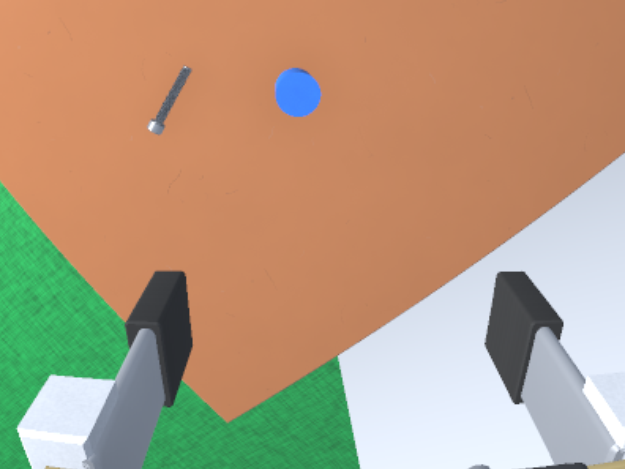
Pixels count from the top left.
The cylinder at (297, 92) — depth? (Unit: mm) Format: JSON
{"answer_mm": 355}

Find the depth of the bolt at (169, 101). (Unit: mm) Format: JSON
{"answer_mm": 387}

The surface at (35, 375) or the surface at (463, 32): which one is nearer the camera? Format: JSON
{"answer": "surface at (463, 32)"}

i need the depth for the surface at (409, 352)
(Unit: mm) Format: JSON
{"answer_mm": 925}

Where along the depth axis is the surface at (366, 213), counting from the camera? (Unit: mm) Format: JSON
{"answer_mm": 439}

